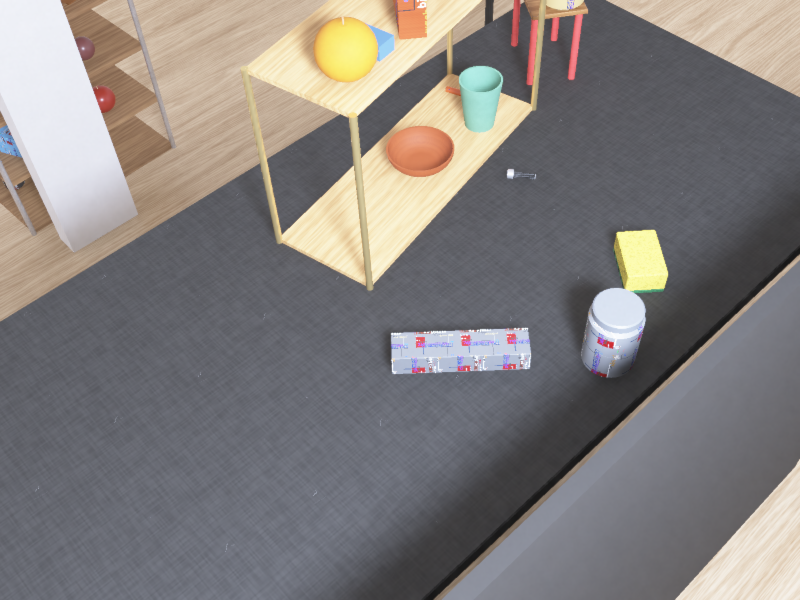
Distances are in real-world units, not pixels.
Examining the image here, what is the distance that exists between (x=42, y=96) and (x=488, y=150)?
1360 mm

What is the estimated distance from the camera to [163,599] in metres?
1.08

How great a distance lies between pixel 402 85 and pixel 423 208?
1.053ft

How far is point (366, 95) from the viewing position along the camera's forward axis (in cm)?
114.3

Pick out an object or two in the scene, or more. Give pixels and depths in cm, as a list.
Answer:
- cup (480, 103): 151.1 cm
- bowl (420, 151): 154.0 cm

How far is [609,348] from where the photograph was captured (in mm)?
1199

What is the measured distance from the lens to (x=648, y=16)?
335.9 centimetres

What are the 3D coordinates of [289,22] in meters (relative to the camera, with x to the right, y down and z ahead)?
(-0.407, -1.022, 3.421)

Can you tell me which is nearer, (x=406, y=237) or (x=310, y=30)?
(x=310, y=30)

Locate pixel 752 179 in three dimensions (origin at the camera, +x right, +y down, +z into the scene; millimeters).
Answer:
(563, -193, 1484)

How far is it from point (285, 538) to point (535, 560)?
0.35 meters

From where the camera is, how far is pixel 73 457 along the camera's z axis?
47.57 inches

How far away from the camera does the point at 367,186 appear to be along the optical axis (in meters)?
1.50

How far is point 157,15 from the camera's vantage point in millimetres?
3483

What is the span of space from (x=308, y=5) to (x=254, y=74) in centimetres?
244.9

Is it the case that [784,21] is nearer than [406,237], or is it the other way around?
[406,237]

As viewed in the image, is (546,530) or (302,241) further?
(302,241)

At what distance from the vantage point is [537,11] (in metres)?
1.54
